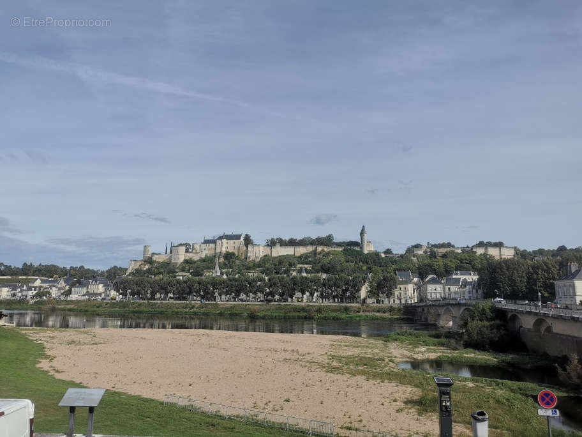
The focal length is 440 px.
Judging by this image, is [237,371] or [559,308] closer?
[237,371]

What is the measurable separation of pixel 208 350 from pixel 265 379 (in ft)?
48.7

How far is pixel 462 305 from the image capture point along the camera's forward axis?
64.2 m

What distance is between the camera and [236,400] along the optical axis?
24.1 metres

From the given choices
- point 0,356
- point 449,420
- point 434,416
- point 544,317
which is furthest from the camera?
point 544,317

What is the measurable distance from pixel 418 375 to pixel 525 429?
11196 millimetres

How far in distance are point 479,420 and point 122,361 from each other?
31829 millimetres

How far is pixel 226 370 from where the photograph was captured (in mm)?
32875

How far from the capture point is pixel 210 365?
115 ft

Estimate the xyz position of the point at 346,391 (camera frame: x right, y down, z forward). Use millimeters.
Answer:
(3283, 10303, 26188)

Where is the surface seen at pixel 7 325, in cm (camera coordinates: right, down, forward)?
(-3947, 1488, 6128)

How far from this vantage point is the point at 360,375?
31.1 m

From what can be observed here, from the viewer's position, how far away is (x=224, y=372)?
32125mm

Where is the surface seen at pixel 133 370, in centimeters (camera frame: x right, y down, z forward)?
(-1158, 1111, 3228)

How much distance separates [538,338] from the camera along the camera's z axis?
4097cm

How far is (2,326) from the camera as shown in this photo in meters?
53.6

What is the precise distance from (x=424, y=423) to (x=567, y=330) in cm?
2113

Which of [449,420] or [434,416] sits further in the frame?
[434,416]

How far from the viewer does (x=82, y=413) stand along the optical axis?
717 inches

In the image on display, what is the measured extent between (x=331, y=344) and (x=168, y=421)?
1295 inches

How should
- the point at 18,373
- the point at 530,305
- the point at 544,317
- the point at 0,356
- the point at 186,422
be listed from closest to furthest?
the point at 186,422, the point at 18,373, the point at 0,356, the point at 544,317, the point at 530,305

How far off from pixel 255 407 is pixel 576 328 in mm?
25496

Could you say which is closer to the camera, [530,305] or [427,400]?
[427,400]
